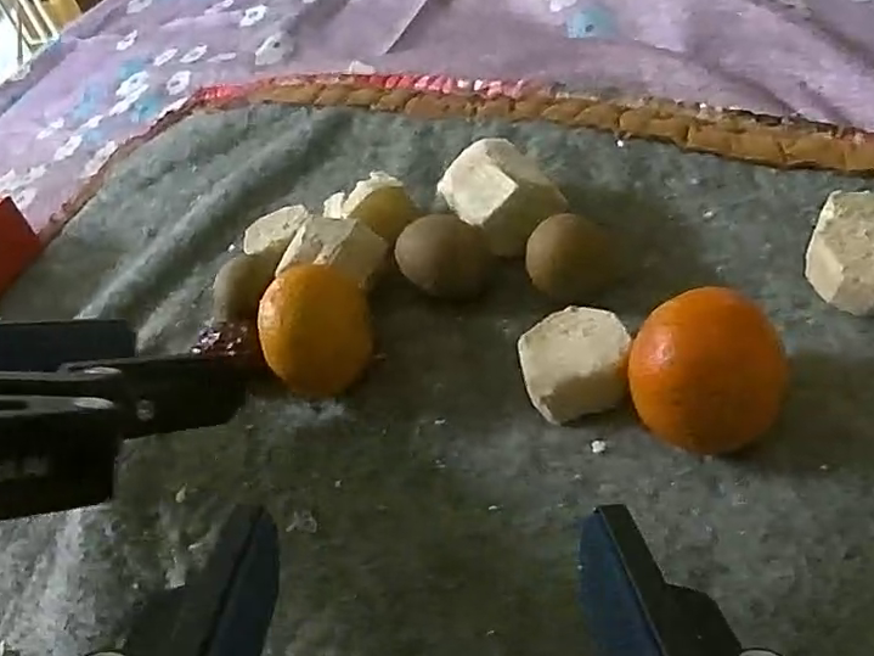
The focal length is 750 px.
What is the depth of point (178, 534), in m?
0.181
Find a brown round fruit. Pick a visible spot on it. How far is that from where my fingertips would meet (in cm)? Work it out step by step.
Where the fingertips would meet: at (425, 542), depth: about 12.9 cm
Brown round fruit: at (441, 253), depth: about 19.5 cm
Ahead = object depth - fingertip depth = 19.5 - 12.9 = 6.6 cm
Right of the fingertips: about 0.5 cm
Down from the fingertips: about -5.8 cm
Total distance = sqrt(ahead^2 + right^2 + down^2) = sqrt(6.6^2 + 0.5^2 + (-5.8)^2) = 8.8 cm
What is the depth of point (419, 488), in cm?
17.1
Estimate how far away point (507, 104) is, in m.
0.253
